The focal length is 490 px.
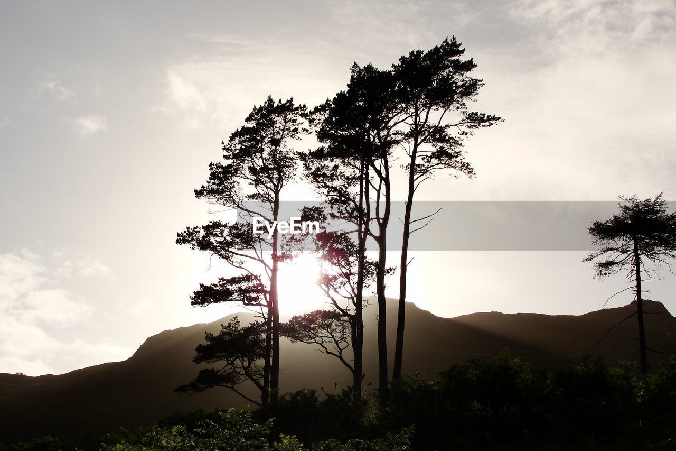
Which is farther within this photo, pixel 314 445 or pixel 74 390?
pixel 74 390

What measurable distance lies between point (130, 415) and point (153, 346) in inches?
1027

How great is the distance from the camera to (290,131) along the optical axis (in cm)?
2275

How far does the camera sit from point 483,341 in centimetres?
6050

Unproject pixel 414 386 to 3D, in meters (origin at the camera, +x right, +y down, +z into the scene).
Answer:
(1.53, 3.21, 9.76)

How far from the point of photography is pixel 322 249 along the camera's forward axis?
774 inches

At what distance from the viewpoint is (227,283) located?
21.6 metres

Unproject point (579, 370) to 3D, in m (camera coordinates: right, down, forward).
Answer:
(4.46, 2.69, 9.06)

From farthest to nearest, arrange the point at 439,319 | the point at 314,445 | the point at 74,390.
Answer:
1. the point at 439,319
2. the point at 74,390
3. the point at 314,445

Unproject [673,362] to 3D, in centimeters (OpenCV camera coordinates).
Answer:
(678, 278, 991)

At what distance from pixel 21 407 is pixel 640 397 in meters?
57.1

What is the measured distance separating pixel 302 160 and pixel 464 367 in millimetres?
13780

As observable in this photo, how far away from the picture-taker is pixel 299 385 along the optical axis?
52031 millimetres

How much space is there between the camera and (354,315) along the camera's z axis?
19.7m

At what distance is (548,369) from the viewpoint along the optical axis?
32.9 feet

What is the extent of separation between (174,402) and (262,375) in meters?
34.1

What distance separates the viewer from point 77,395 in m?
54.0

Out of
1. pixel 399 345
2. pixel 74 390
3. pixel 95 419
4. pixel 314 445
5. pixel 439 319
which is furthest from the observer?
pixel 439 319

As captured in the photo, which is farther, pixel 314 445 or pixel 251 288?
pixel 251 288

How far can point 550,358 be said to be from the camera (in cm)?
5019

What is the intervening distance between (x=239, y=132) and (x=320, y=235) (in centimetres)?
684

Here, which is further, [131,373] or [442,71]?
[131,373]

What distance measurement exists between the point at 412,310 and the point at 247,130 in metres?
50.6
